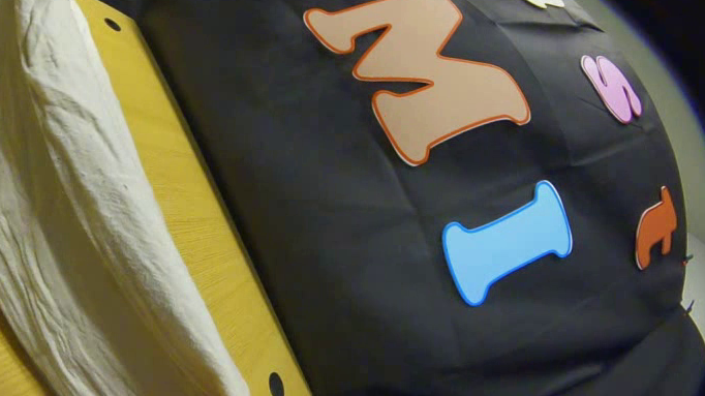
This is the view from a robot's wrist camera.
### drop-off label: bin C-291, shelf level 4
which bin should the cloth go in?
it should go in bin C-291.

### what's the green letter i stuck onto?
the i is light blue, not green; it's on dark fabric

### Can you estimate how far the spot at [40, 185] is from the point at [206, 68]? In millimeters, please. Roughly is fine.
The direct distance between the point at [206, 68] and the spot at [40, 185] works out to 584 mm.

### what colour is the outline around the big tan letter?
orange

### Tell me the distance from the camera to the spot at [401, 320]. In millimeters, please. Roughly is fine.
Along the camera's viewing axis, the spot at [401, 320] is 554 mm out.

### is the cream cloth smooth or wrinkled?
wrinkled

